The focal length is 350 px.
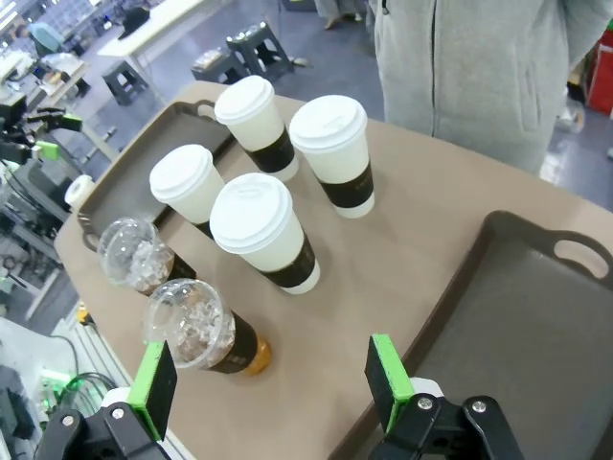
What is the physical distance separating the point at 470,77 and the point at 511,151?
0.174m

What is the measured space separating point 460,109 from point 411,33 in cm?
15.1

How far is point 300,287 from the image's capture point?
1.441 ft

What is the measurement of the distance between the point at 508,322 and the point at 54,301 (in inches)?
101.90

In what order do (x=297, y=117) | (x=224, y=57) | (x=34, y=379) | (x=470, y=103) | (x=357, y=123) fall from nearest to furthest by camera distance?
(x=357, y=123) → (x=297, y=117) → (x=470, y=103) → (x=34, y=379) → (x=224, y=57)

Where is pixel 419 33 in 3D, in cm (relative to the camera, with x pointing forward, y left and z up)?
(44.0, -16.8, 31.0)

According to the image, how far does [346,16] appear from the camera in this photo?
8.731 ft

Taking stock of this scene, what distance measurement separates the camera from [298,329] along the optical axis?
436 millimetres

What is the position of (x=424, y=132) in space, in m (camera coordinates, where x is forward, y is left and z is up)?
(0.603, -0.220, 0.198)

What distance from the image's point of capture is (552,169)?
1.375 metres

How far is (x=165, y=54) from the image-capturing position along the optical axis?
3587mm

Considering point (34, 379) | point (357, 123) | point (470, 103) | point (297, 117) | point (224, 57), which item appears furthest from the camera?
point (224, 57)

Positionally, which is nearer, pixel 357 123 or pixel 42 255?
pixel 357 123

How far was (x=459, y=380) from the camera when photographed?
34.1 centimetres

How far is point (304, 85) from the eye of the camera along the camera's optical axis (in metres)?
2.270

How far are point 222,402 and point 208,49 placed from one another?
11.923 ft

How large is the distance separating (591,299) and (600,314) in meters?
0.024

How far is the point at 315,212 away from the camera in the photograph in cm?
52.0

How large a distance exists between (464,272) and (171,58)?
4059mm

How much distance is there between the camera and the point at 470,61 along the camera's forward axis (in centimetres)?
42.5

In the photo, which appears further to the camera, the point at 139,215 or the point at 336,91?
the point at 336,91

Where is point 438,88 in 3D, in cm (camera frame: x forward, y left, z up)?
(50.2, -21.4, 24.5)

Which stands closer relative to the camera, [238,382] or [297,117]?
[297,117]
